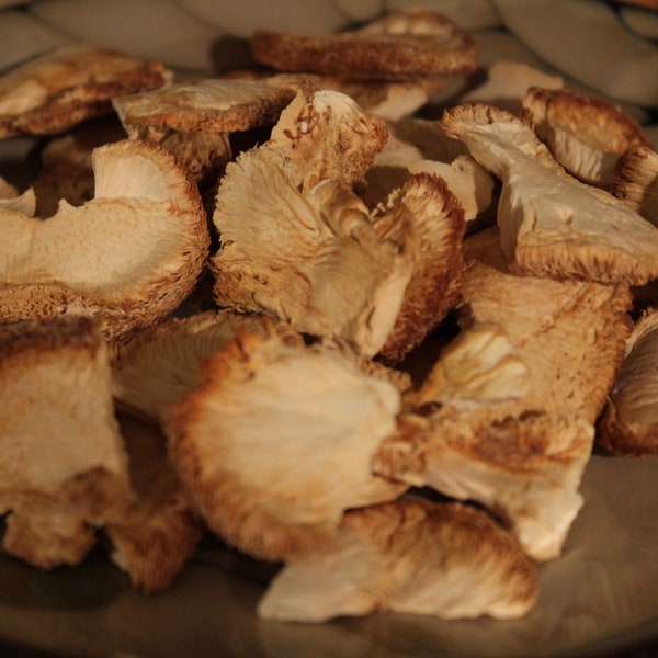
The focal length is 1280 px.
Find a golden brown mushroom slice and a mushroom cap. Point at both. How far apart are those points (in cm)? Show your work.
Golden brown mushroom slice: pixel (407, 567), depth ~ 20.9 cm
Mushroom cap: pixel (374, 48), depth ~ 30.2 cm
Difference across the image ~ 10.5 cm
Depth difference = 30.2 - 20.9 = 9.3 cm
Total distance = sqrt(difference across the image**2 + depth difference**2) = sqrt(10.5**2 + 9.3**2) = 14.0 cm
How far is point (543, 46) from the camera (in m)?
0.351
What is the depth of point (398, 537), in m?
0.214
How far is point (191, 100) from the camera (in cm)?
26.5
